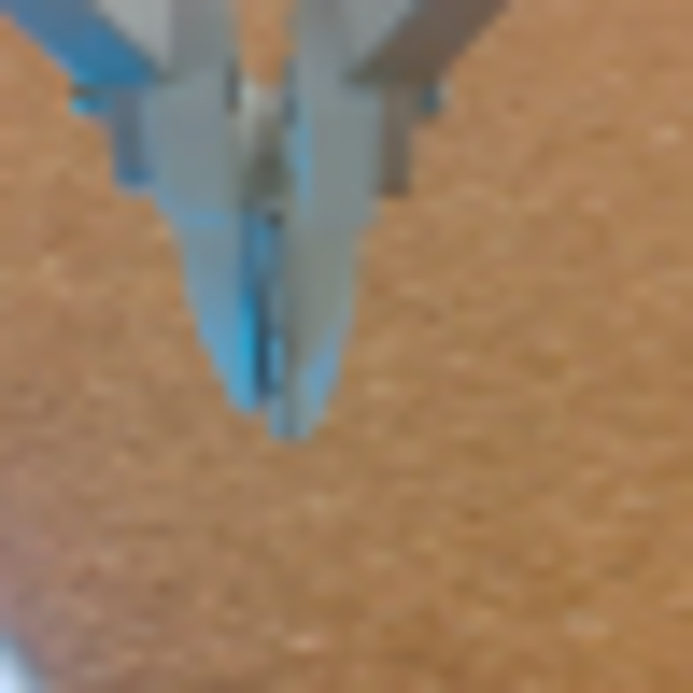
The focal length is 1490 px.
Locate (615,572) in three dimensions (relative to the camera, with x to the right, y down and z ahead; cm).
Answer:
(5.8, 4.9, 32.5)

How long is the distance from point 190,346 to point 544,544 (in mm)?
97

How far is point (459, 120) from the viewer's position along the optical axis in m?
0.42

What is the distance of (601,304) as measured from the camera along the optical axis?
0.38 metres

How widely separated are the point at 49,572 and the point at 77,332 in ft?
0.22

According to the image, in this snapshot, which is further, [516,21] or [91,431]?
[516,21]

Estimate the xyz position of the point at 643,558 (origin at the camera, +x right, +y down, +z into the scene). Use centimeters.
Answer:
(6.5, 4.7, 32.8)

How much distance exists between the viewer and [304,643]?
1.009ft

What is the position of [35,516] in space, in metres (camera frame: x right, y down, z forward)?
(-0.068, 0.037, 0.323)

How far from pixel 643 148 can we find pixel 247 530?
17.0 cm

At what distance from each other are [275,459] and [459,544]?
0.151ft

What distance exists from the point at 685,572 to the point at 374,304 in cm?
10.1

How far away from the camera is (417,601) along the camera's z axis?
12.46 inches

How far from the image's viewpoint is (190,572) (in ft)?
1.04

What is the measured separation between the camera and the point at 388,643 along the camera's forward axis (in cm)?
30.9

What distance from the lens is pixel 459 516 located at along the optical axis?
33.2cm

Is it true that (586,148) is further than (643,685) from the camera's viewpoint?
Yes

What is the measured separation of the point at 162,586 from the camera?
314 mm

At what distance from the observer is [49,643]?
30.3 centimetres

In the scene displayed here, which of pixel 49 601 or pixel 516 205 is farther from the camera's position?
pixel 516 205

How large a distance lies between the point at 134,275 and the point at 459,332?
83mm
